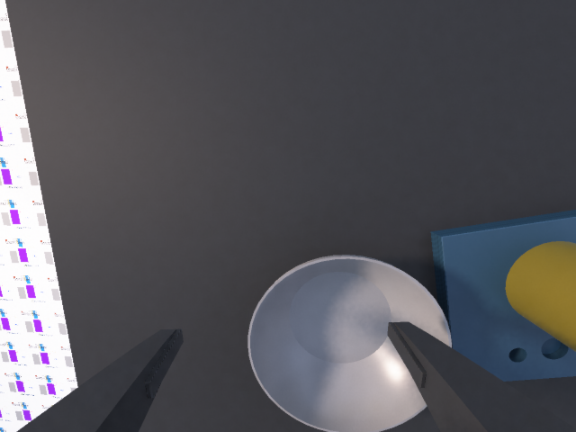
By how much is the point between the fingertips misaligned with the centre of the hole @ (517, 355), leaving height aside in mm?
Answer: 147
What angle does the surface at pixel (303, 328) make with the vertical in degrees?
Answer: 90
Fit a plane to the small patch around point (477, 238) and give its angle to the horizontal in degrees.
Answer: 0
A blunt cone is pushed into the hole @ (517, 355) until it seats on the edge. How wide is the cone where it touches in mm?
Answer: 10
